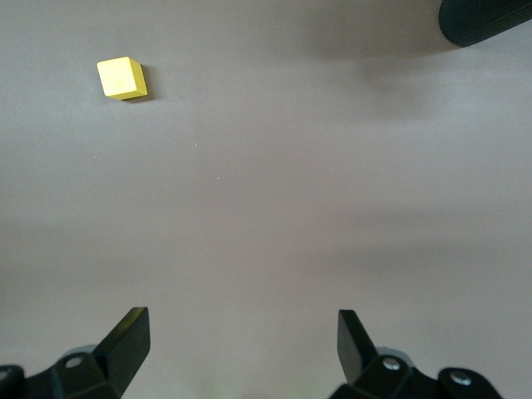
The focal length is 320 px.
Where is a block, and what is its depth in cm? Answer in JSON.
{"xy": [120, 74], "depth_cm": 47.1}
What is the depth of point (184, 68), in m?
0.519
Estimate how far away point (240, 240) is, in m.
0.578
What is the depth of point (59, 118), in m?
0.532
